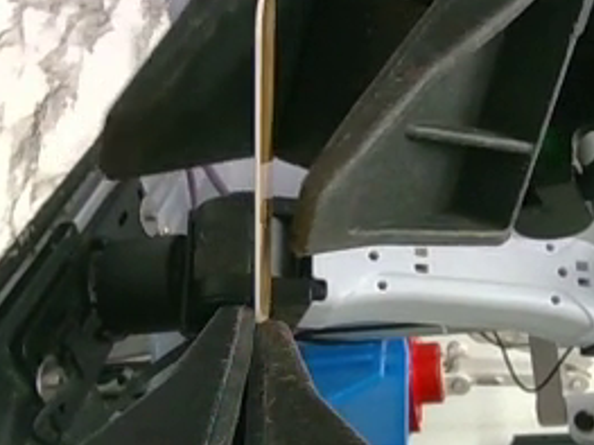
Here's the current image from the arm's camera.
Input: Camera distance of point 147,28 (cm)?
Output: 71.0 cm from the camera.
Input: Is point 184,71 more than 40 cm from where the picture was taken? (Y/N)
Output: N.
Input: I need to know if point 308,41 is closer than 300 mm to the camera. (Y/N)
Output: Y.
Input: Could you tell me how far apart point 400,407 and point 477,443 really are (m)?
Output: It comes to 2.055 m.
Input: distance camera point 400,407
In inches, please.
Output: The depth is 39.0 in.
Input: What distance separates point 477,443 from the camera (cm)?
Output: Somewhere near 292.0 cm.
